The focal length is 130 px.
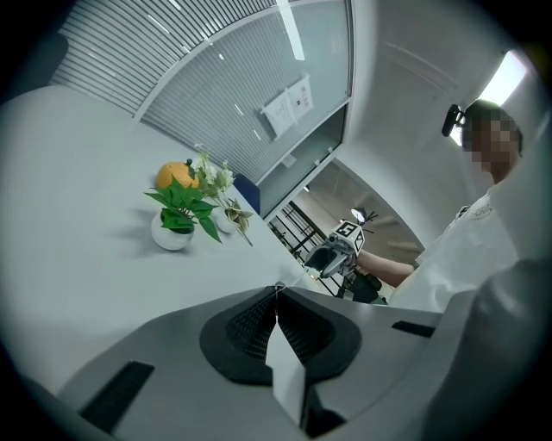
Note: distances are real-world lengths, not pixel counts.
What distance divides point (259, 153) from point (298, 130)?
0.480 metres

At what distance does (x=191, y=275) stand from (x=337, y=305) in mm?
188

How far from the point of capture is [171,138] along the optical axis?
19.68 inches

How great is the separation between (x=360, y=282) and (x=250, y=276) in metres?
2.143

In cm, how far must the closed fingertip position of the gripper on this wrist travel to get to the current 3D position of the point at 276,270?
28.6

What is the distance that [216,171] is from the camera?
0.393 meters

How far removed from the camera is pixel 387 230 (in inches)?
119.38

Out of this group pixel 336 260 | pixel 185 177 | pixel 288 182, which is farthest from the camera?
pixel 288 182

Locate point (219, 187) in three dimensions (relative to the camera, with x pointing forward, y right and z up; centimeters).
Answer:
(40.9, -18.4, 12.1)

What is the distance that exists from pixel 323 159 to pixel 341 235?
2.095 metres

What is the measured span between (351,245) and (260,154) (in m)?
1.051

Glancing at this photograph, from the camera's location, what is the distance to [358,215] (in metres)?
2.820

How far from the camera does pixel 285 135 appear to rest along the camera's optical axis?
106.2 cm

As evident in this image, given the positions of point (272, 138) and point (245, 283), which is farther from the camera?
point (272, 138)

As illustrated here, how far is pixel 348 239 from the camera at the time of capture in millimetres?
342

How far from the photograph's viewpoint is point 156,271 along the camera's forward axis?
124 millimetres

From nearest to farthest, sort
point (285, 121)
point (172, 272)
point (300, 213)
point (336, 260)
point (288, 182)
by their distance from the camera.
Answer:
point (172, 272)
point (336, 260)
point (285, 121)
point (288, 182)
point (300, 213)

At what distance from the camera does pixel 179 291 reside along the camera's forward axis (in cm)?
13.2

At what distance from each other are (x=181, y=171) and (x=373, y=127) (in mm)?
3001

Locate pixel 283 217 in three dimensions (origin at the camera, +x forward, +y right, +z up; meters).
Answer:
(2.721, 0.185, 0.124)

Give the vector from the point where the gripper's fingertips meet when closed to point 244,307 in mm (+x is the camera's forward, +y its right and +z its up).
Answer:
(-40, -26, 2)

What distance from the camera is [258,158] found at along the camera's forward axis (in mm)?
1094

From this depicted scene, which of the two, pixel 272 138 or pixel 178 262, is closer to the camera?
pixel 178 262

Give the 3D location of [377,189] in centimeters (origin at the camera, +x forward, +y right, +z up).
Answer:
(180.9, 170.9, 55.9)

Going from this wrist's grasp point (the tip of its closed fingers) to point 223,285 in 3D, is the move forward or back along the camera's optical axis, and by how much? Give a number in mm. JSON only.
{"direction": "forward", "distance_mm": 87}

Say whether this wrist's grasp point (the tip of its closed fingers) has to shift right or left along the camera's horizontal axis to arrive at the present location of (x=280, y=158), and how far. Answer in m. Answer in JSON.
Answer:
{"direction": "right", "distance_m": 0.057}

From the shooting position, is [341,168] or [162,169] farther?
[341,168]
